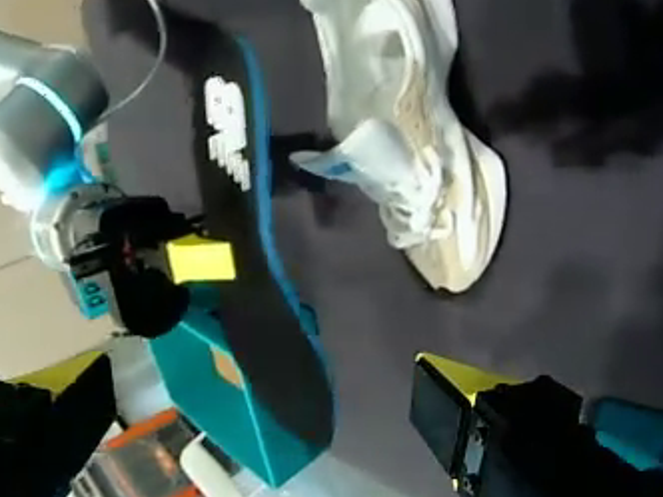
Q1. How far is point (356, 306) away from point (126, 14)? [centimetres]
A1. approx. 66.9 cm

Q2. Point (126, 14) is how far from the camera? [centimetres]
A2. approx. 64.3 cm

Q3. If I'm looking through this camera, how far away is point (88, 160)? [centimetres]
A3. approx. 138.9 cm

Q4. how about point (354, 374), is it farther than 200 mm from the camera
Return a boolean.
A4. true

